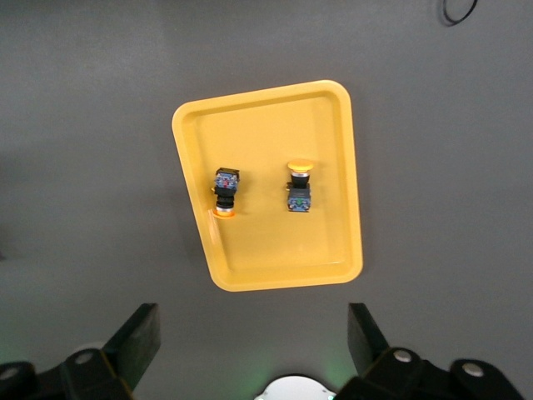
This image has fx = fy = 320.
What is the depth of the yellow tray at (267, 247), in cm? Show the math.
Real span: about 33.0 cm
Edges: (258, 91), (286, 286)
Span in the image = sqrt((286 - 258)^2 + (286 - 91)^2) = 197 px
Distance from the camera = focal length * real span / span in the image = 320 * 33.0 / 197 = 53.6 cm
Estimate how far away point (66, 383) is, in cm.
9.4
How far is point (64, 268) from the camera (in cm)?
63.7
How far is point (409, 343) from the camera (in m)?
0.618
